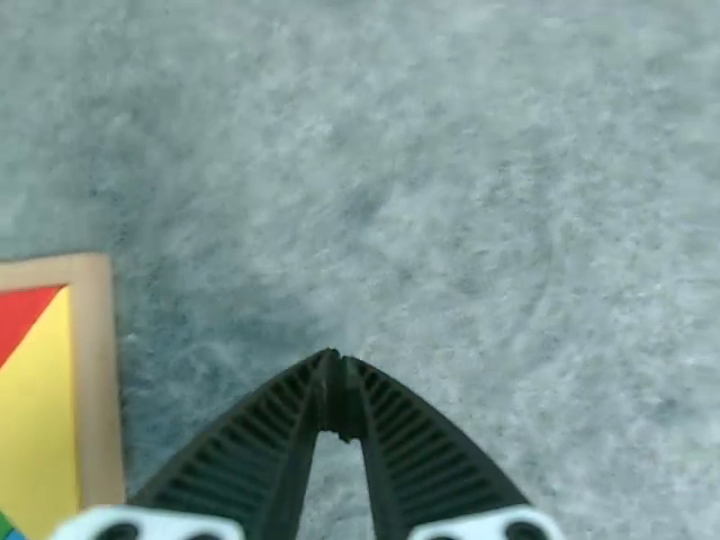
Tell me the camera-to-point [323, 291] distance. It's roughly 16.1 centimeters from the lens.
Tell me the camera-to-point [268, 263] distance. It's roughly 16.5 centimeters from the lens.
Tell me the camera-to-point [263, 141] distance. It's roughly 16.8 centimeters from the lens.
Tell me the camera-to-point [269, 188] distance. It's roughly 16.6 centimeters from the lens.
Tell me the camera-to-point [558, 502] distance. It's roughly 14.7 centimeters from the lens.
